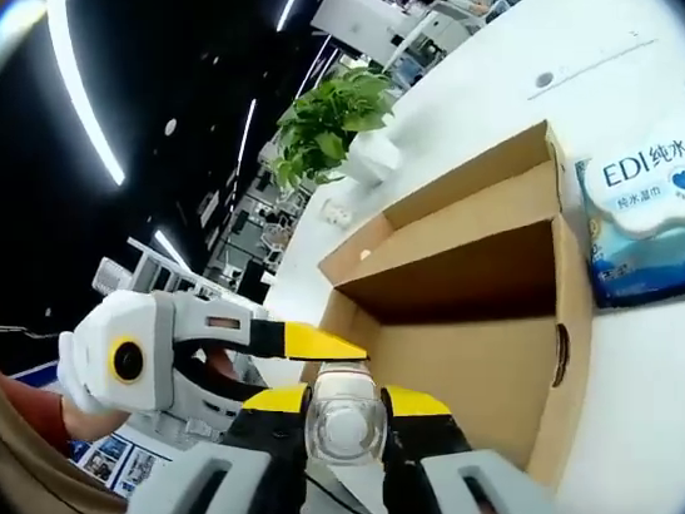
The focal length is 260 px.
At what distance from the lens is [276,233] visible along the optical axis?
5314 millimetres

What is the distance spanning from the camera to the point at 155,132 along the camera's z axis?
7.262ft

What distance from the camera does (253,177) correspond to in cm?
591.3

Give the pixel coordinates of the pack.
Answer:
(653, 206)

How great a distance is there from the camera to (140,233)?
2783mm

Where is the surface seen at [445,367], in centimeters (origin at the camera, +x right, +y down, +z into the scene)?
(10.2, 11.0, 23.2)

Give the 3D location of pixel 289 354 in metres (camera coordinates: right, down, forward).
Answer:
(-0.029, 0.053, 0.135)

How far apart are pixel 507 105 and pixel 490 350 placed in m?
0.37

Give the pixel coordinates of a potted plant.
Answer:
[327,128]

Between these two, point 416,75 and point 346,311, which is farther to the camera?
point 416,75

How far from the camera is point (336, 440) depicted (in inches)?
2.99

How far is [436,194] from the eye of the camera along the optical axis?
33.2 centimetres

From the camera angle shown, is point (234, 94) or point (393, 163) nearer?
point (393, 163)

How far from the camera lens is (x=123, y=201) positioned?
7.080 ft

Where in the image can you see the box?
(470, 354)

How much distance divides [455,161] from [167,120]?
3.30m

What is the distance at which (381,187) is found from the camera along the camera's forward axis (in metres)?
0.65

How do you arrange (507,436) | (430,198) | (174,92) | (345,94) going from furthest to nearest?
(174,92) → (345,94) → (430,198) → (507,436)

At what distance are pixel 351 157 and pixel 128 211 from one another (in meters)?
3.09
